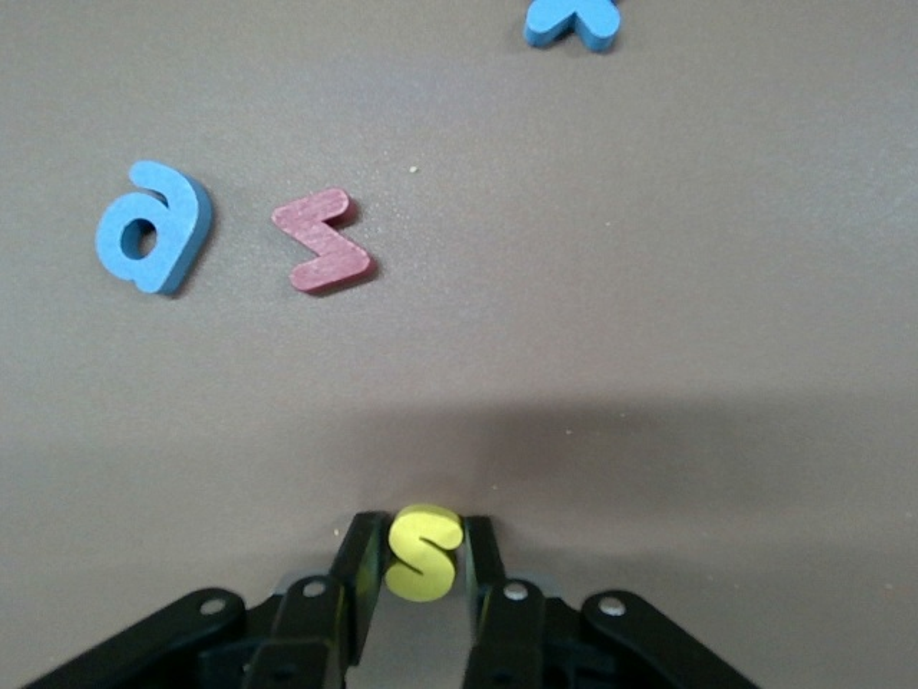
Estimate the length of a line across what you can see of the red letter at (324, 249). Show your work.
Physical size ≈ 2.6 cm
Edges: (306, 196), (336, 284)
Size in pixels = √((336 − 306)² + (284 − 196)²) = 93 px
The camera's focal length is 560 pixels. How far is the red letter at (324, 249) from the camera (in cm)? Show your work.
Depth = focal length × physical size ÷ size in pixels = 560 × 2.6 ÷ 93 = 15.7 cm
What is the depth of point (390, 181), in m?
0.16
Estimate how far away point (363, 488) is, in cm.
16.0
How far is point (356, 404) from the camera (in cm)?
15.9
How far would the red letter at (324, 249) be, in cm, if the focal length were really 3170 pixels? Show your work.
Depth = focal length × physical size ÷ size in pixels = 3170 × 2.6 ÷ 93 = 88.6 cm
